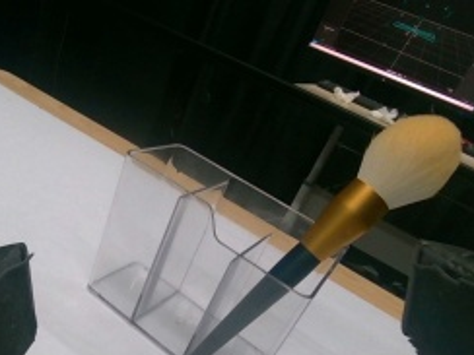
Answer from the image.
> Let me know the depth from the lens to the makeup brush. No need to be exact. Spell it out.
twenty-one centimetres
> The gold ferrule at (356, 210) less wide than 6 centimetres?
yes
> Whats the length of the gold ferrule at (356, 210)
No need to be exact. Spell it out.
four centimetres
